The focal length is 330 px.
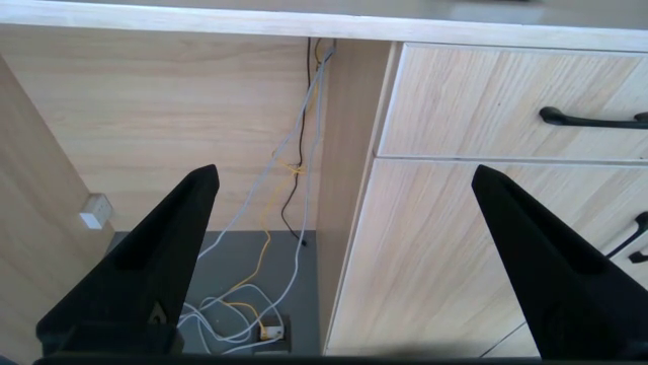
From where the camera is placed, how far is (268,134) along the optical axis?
0.919 meters

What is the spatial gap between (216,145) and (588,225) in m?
0.861

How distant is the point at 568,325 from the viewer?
0.268 ft

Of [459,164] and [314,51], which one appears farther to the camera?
[314,51]

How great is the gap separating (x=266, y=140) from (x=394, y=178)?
0.600m

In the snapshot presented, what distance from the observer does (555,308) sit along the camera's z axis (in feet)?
0.283

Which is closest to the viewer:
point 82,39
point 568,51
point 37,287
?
point 568,51

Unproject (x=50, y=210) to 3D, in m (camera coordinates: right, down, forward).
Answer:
(-0.742, 0.046, 0.882)

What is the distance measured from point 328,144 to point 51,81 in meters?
0.700

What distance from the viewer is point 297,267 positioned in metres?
1.164

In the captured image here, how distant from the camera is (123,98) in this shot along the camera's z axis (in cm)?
83.5

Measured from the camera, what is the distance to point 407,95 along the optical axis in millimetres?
316

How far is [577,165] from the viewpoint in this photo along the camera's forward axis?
39.4 cm

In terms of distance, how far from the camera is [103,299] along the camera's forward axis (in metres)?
0.071

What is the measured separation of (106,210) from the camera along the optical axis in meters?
1.089

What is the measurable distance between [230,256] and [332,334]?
56.9 centimetres

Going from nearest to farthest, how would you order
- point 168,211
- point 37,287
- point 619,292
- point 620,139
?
point 619,292 → point 168,211 → point 620,139 → point 37,287

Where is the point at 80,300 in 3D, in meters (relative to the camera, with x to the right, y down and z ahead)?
(-0.053, 0.023, 0.071)

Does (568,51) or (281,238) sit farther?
(281,238)

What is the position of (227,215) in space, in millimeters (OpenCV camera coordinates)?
(-351, 82, 1186)

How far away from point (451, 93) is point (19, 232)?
3.332 ft

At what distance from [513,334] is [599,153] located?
0.550 m

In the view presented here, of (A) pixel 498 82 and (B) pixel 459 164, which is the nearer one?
(A) pixel 498 82
